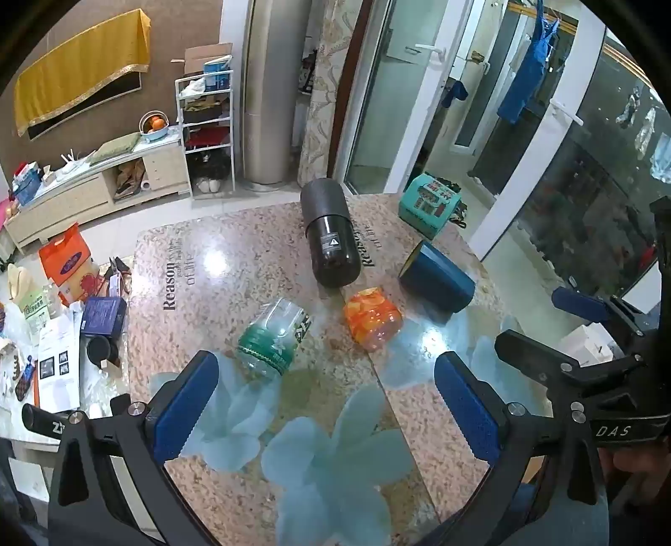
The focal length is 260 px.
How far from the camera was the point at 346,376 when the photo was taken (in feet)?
1.004

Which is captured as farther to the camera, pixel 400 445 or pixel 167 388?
pixel 400 445

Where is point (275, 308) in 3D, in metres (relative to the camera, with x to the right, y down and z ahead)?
(-0.067, 0.039, 0.280)

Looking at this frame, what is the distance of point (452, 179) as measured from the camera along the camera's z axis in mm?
2296

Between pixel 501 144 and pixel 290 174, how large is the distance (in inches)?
80.67

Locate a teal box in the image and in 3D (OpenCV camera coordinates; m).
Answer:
(429, 204), at (0.170, -0.125, 0.437)

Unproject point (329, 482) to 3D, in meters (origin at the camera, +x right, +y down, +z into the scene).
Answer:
(-0.006, 0.235, 0.221)

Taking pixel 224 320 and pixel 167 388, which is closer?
pixel 167 388

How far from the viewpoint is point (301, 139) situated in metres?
1.665

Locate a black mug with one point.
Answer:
(100, 351)

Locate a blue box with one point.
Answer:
(102, 315)

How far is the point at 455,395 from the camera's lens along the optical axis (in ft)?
0.286

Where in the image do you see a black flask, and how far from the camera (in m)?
(330, 237), 0.348 m

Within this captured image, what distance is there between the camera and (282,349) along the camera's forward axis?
25.6 cm

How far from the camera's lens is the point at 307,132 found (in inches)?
55.88

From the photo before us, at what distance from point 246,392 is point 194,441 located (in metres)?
0.092

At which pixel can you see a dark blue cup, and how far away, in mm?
[437, 282], 360 mm

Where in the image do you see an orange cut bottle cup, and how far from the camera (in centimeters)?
(372,317), 29.5 centimeters

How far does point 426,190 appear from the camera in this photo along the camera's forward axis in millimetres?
434

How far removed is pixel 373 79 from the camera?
1210 millimetres

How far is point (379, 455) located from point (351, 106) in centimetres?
165.1

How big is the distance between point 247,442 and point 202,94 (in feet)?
5.017

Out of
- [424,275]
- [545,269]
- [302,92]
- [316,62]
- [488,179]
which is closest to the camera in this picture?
[424,275]
